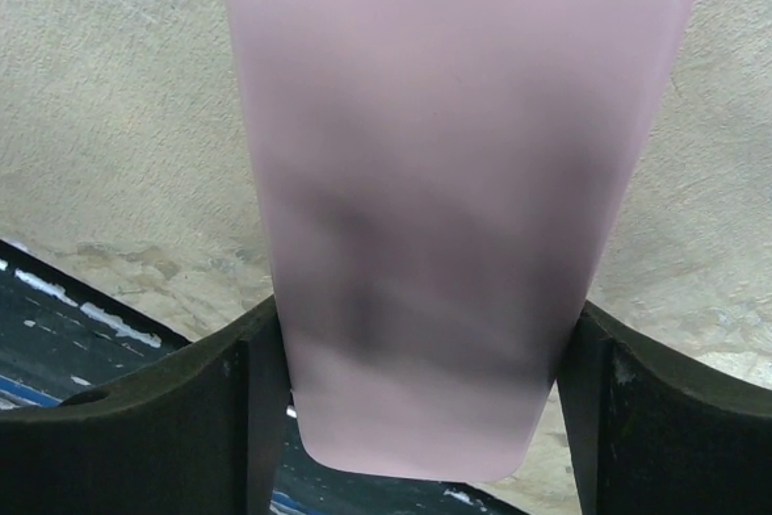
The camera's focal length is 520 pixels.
<question>What's the distance from my viewpoint to the pink case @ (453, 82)?</question>
<answer>Roughly 8.3 cm.</answer>
<question>For the pink case, what's the left/right correction for the gripper?</question>
<answer>My estimate is 0.5 cm to the right.</answer>
